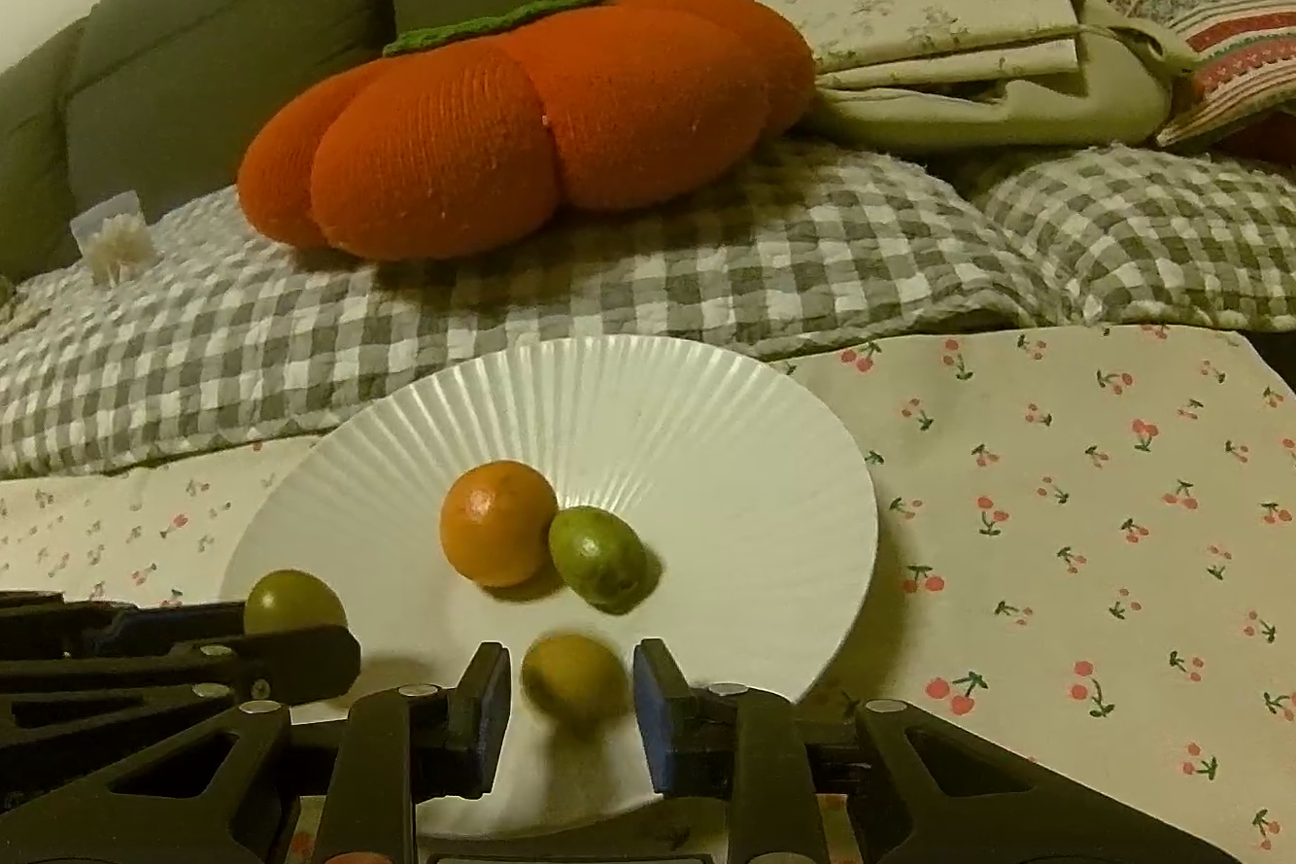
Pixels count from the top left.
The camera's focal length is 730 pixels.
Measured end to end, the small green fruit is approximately 0.04 metres.
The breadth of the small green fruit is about 0.03 metres.
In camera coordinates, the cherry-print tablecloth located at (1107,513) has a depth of 0.21 metres.
